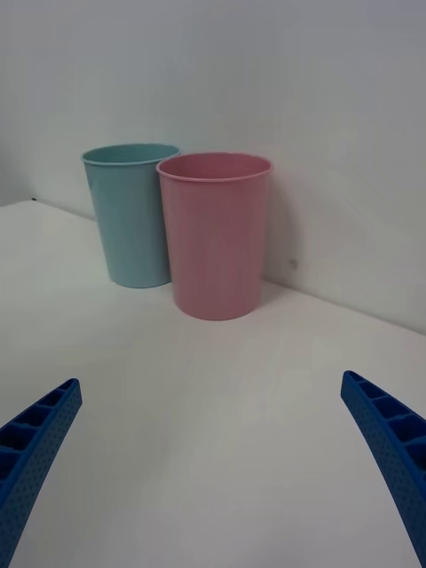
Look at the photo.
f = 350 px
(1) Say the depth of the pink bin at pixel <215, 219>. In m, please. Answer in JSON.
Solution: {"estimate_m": 0.462}
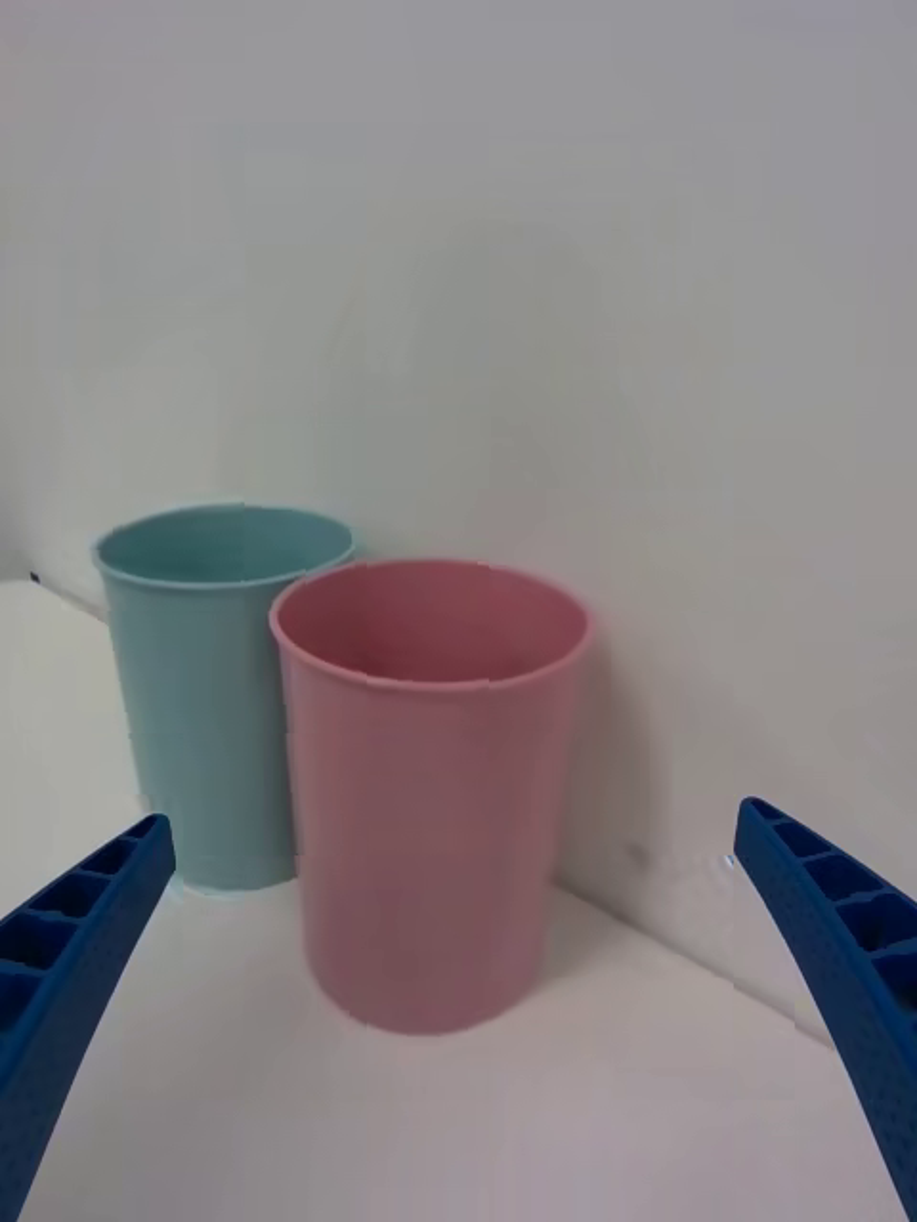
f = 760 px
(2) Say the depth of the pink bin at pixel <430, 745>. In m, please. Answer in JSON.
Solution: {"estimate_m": 0.333}
